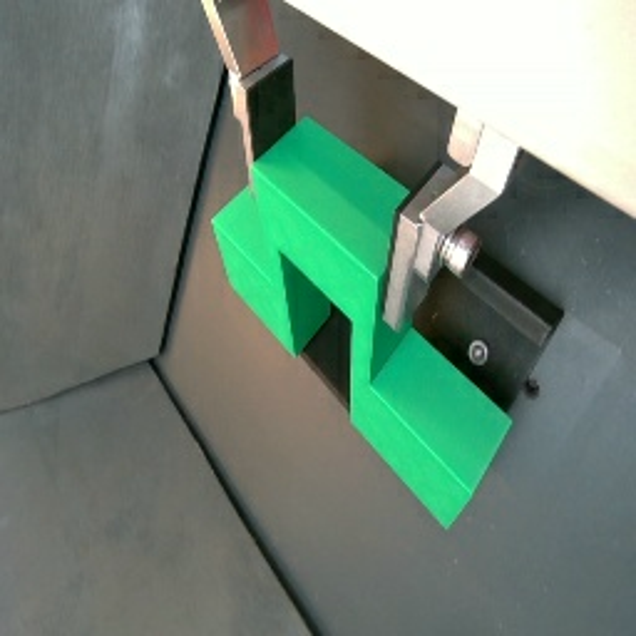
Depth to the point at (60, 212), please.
Around 33.7cm.
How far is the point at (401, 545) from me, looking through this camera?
24.1cm.
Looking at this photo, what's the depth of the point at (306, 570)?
29.2cm from the camera.
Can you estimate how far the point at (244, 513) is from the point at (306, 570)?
Straight line: 7.0cm.
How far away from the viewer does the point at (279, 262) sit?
I'd say 17.8cm.
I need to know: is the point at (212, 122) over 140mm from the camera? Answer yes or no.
Yes
